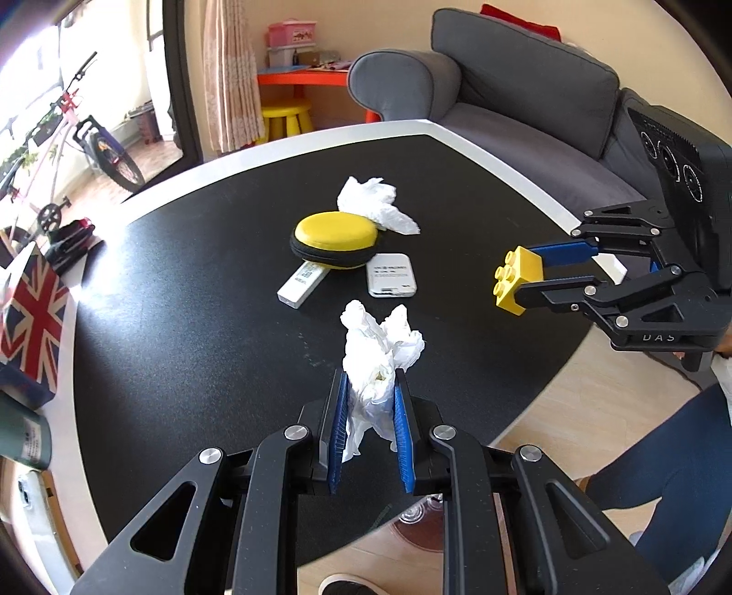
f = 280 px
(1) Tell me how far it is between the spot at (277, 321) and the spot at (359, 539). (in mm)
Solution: 171 mm
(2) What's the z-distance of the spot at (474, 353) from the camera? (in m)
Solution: 0.212 m
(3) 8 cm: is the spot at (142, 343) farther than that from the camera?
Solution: yes
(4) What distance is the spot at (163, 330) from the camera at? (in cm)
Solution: 19.9 cm
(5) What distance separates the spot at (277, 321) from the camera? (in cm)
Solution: 21.6 cm
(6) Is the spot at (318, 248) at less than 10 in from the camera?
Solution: yes
